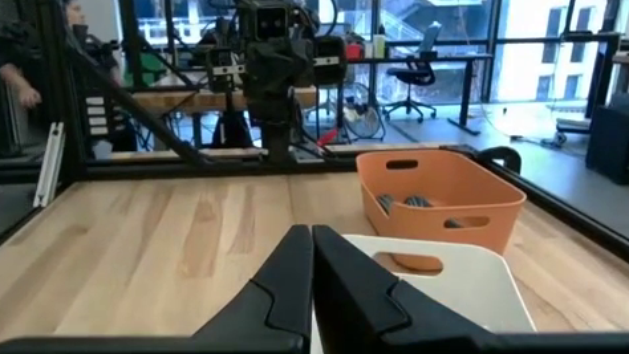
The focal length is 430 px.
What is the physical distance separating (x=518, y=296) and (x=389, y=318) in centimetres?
26.1

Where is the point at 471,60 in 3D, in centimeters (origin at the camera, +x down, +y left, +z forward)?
(-120.8, -161.5, 460.6)

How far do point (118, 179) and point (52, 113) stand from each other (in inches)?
6.03

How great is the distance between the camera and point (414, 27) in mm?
4449

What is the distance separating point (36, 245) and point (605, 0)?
5362mm

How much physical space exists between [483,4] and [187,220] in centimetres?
466.8

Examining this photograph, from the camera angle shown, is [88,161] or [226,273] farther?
[88,161]

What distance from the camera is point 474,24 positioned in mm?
4521

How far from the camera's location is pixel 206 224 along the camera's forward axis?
22.57 inches

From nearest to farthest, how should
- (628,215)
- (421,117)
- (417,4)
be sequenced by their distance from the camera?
(628,215)
(417,4)
(421,117)

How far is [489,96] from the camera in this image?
15.685ft

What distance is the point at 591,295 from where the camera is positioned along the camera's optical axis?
43.6cm

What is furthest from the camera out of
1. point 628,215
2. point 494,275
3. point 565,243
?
point 628,215

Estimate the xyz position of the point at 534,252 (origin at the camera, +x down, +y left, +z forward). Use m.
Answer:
(0.086, -0.250, 0.514)

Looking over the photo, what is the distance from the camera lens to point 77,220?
57.6 centimetres

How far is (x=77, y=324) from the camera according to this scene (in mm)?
369

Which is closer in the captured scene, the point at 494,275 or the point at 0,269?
the point at 494,275

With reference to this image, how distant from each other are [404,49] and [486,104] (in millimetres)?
1114

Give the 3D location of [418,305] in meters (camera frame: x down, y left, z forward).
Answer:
(0.020, -0.016, 0.068)

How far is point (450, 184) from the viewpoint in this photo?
611 millimetres

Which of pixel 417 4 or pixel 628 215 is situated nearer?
pixel 628 215

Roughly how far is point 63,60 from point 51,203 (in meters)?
0.233

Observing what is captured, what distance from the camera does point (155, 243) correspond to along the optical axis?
52.0cm
